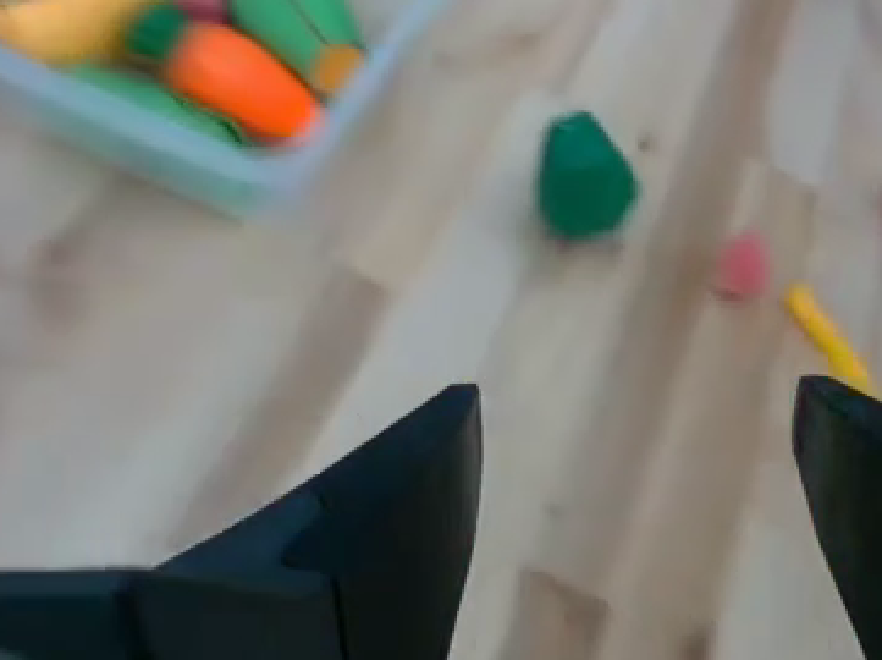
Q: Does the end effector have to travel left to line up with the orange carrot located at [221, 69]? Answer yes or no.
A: yes
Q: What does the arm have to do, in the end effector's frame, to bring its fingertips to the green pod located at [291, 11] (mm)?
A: left 131 millimetres, then up 47 millimetres, then forward 274 millimetres
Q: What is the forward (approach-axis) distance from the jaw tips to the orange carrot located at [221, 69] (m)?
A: approximately 0.251 metres
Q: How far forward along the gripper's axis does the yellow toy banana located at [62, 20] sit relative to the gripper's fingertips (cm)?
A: approximately 24.4 centimetres
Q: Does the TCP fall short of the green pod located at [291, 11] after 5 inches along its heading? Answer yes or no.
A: yes
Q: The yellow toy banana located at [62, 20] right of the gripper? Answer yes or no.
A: no
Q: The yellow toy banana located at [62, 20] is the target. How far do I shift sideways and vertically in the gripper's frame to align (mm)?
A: left 218 millimetres, then up 44 millimetres
